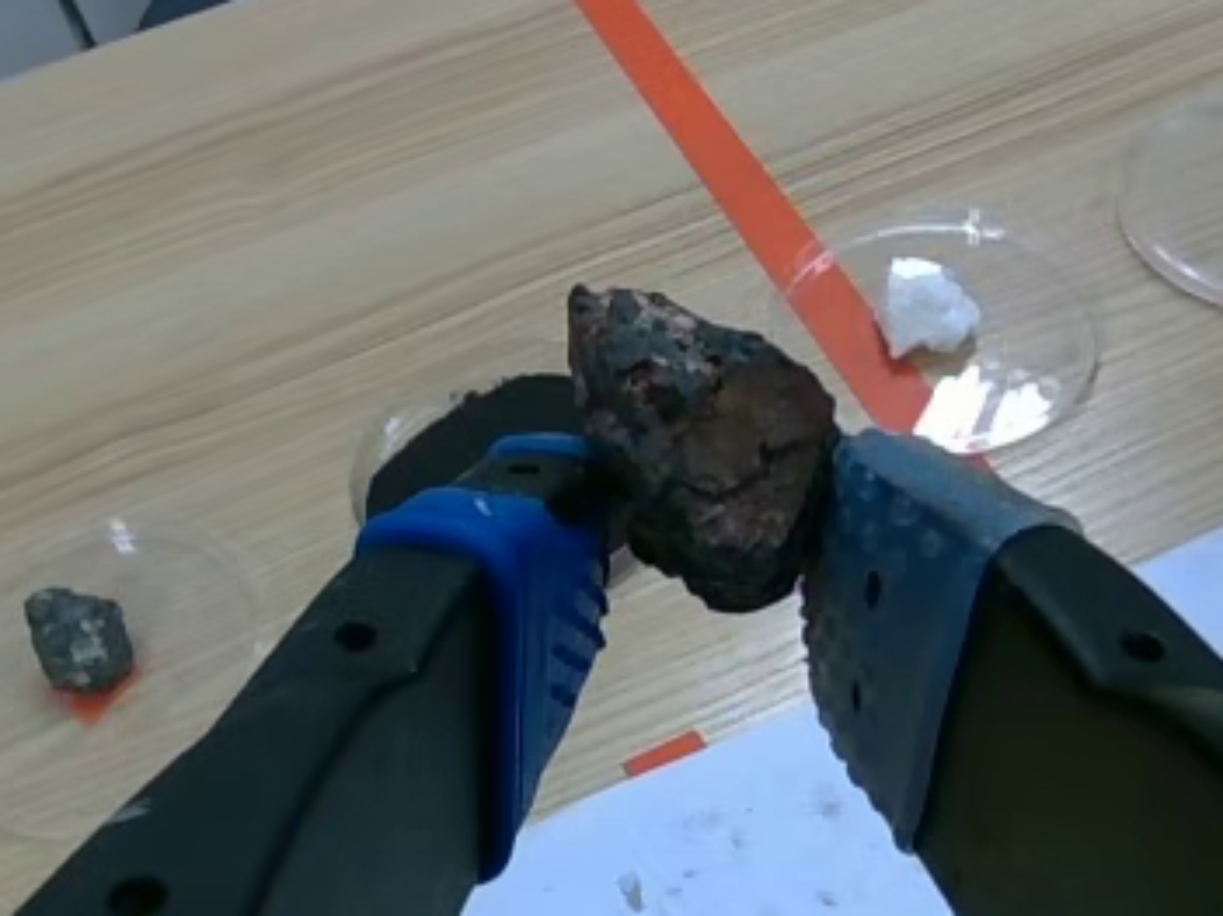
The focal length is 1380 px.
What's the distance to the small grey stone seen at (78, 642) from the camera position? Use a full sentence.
The small grey stone seen at (78, 642) is at a depth of 34.7 cm.
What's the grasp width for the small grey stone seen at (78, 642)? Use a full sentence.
The width across the small grey stone seen at (78, 642) works out to 2.4 cm.
